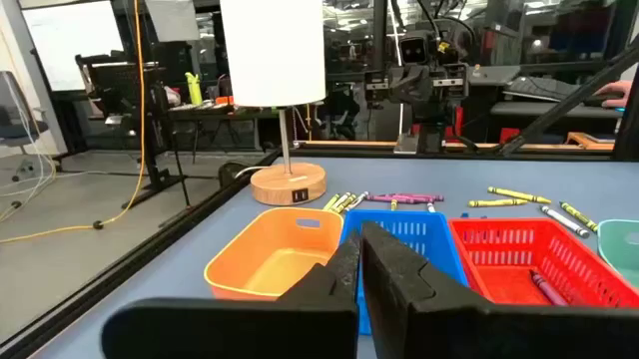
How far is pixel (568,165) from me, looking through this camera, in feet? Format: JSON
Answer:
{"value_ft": 2.1}
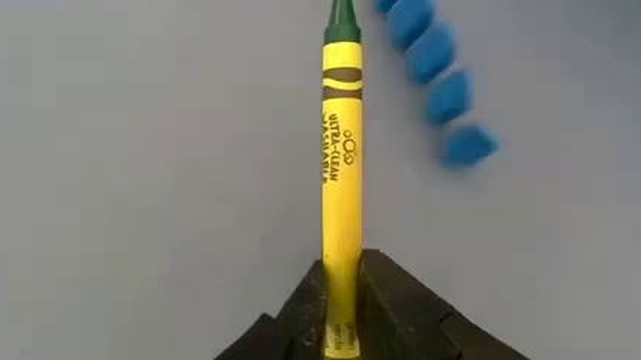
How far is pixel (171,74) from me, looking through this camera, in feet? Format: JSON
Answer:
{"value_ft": 0.5}
